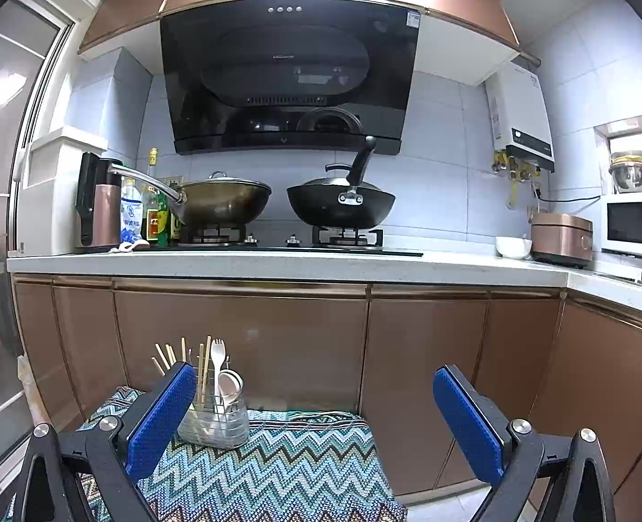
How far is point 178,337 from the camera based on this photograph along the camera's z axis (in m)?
0.521

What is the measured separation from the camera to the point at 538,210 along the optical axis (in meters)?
1.081

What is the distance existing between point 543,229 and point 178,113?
4.998 ft

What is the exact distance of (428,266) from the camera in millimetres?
520

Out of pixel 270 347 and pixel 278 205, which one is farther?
pixel 278 205

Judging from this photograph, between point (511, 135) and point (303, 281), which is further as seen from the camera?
point (511, 135)

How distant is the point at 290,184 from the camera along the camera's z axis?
3.472 ft

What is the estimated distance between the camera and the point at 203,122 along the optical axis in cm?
89.6

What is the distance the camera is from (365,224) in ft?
2.458

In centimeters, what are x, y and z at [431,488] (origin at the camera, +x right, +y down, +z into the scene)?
(36.0, 70.9, 61.7)

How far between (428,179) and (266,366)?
958 millimetres

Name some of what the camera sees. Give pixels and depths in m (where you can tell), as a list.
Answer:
- clear glass holder (213, 420)
- zigzag-patterned cloth (281, 486): 0.326 m
- rice cooker (561, 239)
- pale fork (217, 358): 0.454 m
- white countertop (263, 261): 0.504 m

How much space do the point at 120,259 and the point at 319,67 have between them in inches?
29.29

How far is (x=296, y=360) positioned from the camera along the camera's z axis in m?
0.540

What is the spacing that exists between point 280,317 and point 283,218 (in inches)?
24.17

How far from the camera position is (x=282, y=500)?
29.8 cm

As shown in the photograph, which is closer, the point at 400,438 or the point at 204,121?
the point at 400,438

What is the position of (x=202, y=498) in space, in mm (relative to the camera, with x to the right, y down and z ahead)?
(-176, 348, 274)
